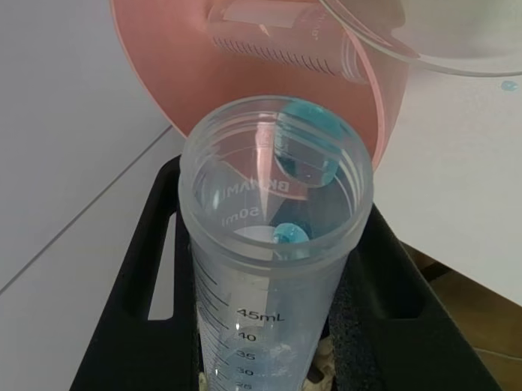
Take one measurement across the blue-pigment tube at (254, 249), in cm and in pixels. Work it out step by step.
Real size ≈ 3.0 cm
Endpoints: (191, 249), (352, 249)
Size in the image = 352 - 191 = 161 px
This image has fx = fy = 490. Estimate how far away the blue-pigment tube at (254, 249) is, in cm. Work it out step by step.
Distance = focal length * real size / size in the image = 490 * 3.0 / 161 = 9.1 cm
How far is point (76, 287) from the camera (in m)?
0.45
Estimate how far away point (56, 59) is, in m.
0.31
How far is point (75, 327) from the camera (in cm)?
47.8
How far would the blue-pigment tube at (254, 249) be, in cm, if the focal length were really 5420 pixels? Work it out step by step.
Distance = focal length * real size / size in the image = 5420 * 3.0 / 161 = 101.0 cm
